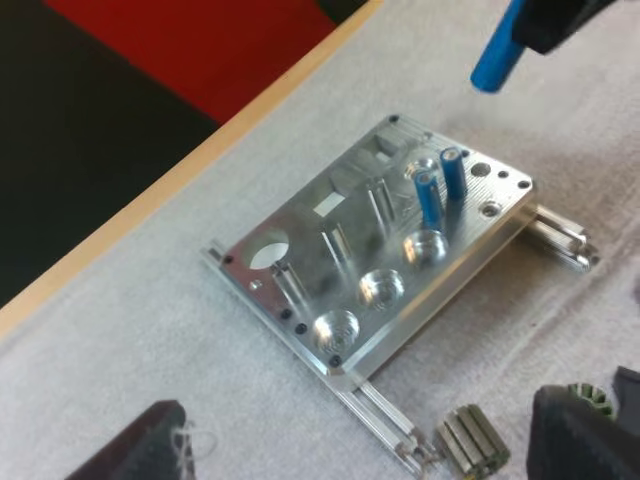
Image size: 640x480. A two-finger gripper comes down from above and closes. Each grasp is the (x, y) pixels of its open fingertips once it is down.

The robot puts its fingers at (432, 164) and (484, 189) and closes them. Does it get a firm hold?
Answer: Yes

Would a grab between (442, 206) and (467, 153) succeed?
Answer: No

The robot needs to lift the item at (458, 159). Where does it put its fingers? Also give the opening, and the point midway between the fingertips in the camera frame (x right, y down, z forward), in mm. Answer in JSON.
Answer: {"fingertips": [[440, 175], [470, 184]], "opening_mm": 30, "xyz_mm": [106, -61, 528]}

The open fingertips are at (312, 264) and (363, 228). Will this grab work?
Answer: Yes

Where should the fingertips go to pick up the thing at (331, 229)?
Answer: [[319, 255], [358, 236]]

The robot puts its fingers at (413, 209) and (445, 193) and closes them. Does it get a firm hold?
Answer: Yes

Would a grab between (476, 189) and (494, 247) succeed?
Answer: No

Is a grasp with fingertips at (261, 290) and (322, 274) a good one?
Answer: Yes

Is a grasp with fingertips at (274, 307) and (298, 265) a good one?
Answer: Yes

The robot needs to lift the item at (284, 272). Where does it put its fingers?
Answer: [[272, 299], [310, 275]]

